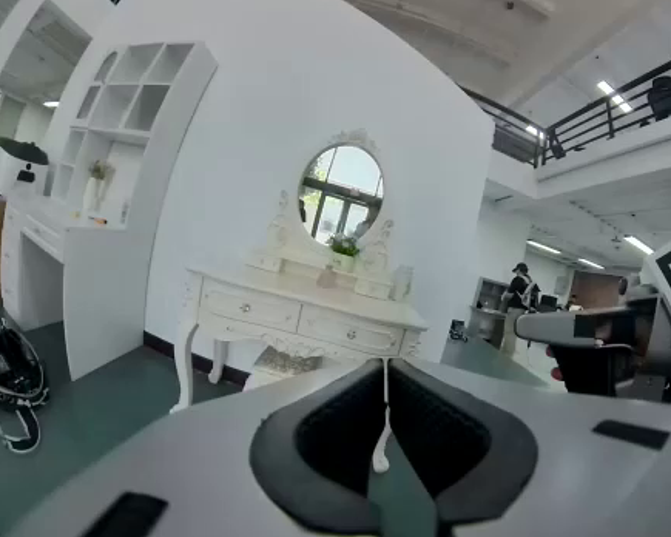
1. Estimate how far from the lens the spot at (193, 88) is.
111.4 centimetres
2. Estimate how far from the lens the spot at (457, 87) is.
108.8 centimetres
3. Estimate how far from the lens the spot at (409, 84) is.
109.5 centimetres
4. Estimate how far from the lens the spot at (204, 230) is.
127.9 centimetres
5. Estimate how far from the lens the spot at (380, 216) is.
116.8 centimetres
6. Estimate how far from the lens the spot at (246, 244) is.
126.8 centimetres
